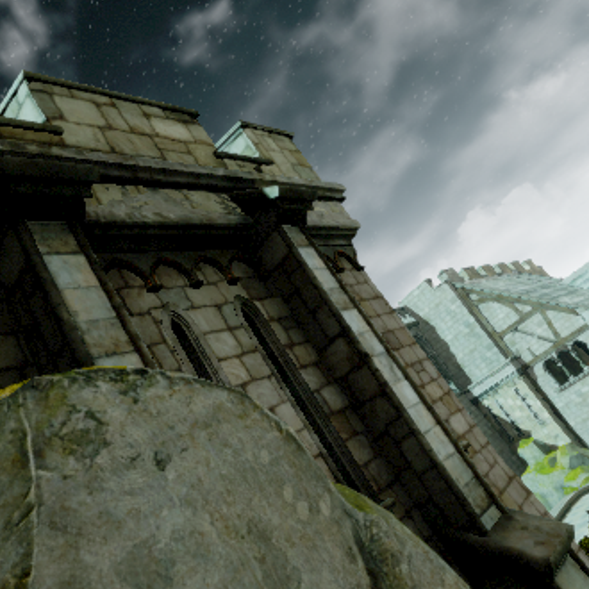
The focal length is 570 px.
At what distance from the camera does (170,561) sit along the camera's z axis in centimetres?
196

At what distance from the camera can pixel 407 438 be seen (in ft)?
18.8

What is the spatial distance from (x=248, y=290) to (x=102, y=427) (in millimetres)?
4192

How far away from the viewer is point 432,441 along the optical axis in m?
5.83

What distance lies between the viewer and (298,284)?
253 inches

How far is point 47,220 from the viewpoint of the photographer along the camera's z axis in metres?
4.41

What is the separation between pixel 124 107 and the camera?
6671 mm

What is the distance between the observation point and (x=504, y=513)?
5.77 meters

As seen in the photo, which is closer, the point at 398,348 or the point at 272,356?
the point at 272,356

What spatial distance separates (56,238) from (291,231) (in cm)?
304

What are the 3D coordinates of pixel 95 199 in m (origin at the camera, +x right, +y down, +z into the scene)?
(-1.85, -0.89, 5.31)

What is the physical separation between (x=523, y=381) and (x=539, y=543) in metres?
31.1

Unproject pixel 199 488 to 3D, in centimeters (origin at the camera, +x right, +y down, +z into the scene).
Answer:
(-37, 75, 221)

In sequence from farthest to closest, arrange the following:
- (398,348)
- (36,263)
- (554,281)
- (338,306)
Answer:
(554,281) → (398,348) → (338,306) → (36,263)

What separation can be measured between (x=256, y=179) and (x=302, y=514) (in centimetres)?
539

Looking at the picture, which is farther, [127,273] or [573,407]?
[573,407]

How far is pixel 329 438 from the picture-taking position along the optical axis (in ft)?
18.5

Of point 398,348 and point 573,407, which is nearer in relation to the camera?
point 398,348

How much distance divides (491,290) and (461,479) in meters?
31.6

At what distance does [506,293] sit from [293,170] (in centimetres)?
2934

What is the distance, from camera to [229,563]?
6.85ft

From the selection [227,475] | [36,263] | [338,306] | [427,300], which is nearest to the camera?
[227,475]

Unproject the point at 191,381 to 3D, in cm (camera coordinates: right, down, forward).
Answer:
(-46, 39, 257)
